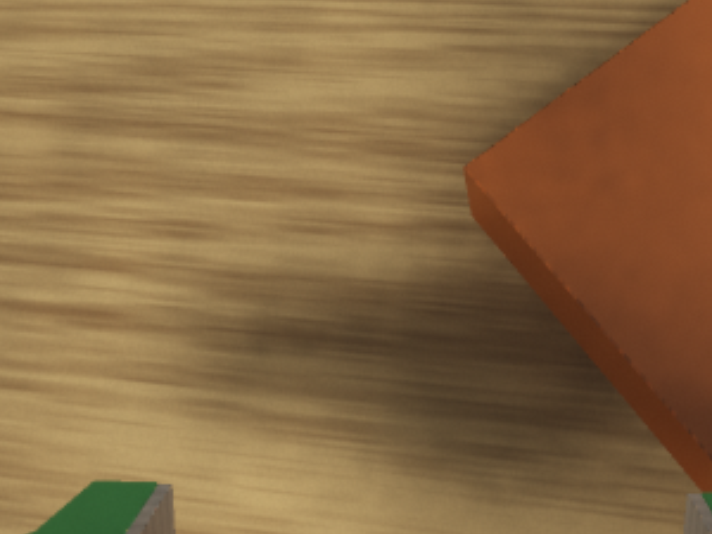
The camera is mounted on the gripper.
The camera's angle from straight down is 20 degrees.
